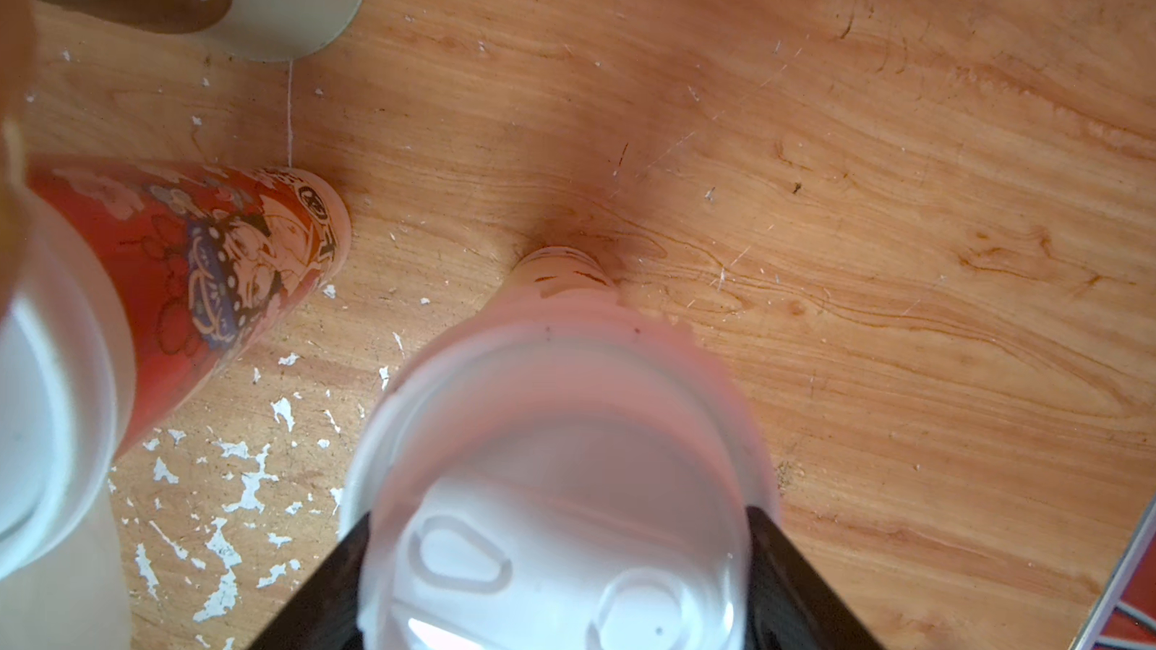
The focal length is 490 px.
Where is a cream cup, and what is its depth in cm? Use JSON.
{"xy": [544, 534], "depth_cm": 8.4}
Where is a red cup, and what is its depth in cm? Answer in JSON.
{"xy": [224, 257], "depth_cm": 14.7}
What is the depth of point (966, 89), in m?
0.254
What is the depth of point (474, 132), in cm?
25.0
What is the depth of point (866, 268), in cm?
27.1
